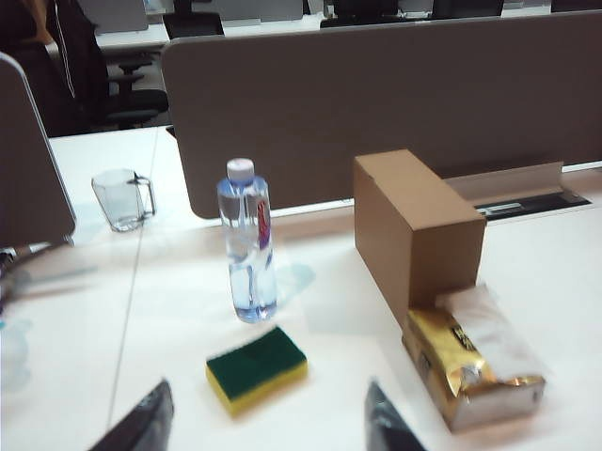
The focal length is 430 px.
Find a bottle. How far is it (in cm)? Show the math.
Position in the image: (247, 243)
Edges: (226, 243), (271, 237)
Apparent span = √((271 − 226)² + (243 − 237)²) = 45 px
True span ≈ 5.8 cm
Depth = focal length × true span ÷ apparent span = 430 × 5.8 ÷ 45 = 55.4 cm
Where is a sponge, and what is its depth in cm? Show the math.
Position in the image: (258, 369)
Edges: (214, 391), (296, 345)
Apparent span = √((296 − 214)² + (391 − 345)²) = 94 px
True span ≈ 10.9 cm
Depth = focal length × true span ÷ apparent span = 430 × 10.9 ÷ 94 = 49.9 cm
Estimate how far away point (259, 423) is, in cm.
47.2
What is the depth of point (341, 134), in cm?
80.7
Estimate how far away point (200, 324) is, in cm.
61.1
